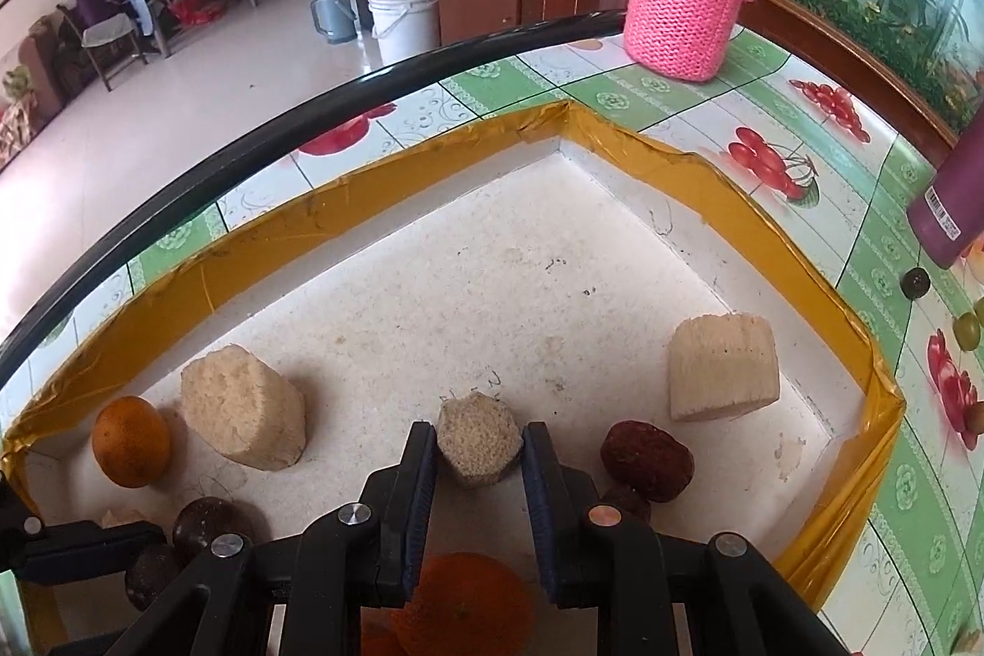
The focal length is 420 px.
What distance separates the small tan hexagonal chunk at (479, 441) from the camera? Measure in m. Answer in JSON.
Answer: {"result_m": 0.11}
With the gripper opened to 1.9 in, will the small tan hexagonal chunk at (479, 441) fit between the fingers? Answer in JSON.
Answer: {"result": true}
